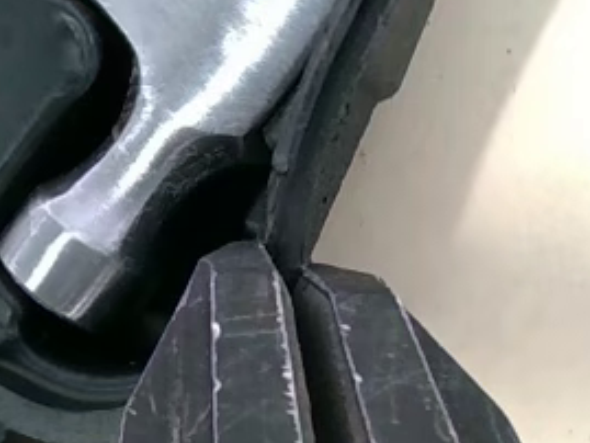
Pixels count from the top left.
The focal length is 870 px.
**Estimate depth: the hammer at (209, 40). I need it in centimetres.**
Approximately 11.3 cm

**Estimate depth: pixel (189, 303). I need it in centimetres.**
Approximately 8.3 cm

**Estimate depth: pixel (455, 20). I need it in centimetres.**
Approximately 13.2 cm

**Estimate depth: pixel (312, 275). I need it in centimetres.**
Approximately 9.5 cm

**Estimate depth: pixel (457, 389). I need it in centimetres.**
Approximately 7.1 cm

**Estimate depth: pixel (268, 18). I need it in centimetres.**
Approximately 11.0 cm

